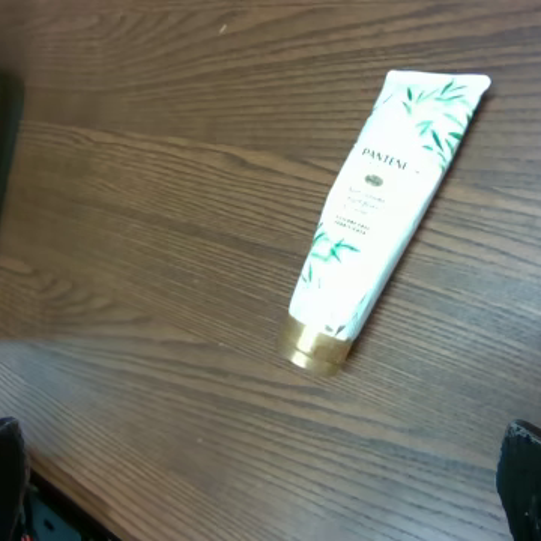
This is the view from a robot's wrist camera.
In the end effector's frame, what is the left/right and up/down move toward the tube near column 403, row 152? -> Right: 90 millimetres, up: 9 millimetres.
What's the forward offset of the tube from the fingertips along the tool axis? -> Around 244 millimetres.
